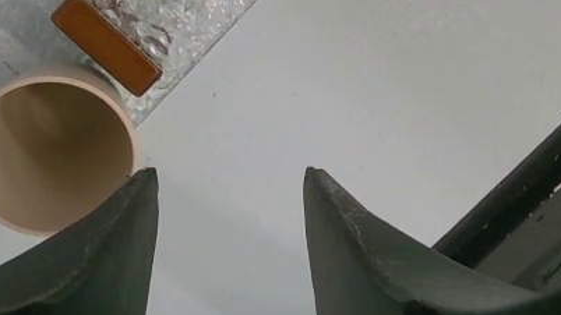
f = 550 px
What is the distance that the fingertips are from the beige round cup?
1. 21.9 cm
2. 42.0 cm
1
